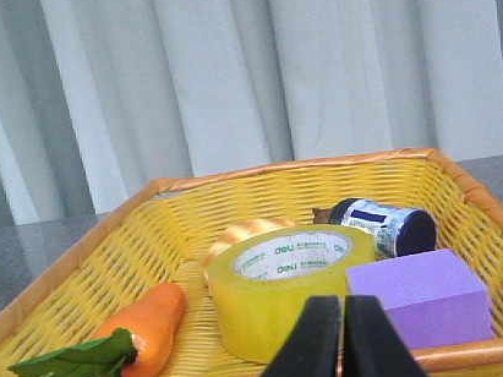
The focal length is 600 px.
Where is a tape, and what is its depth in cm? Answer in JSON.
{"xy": [262, 280], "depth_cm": 36.1}
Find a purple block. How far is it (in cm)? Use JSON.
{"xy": [436, 304], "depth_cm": 28.7}
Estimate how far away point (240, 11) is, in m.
0.716
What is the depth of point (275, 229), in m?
0.495
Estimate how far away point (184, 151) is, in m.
0.787
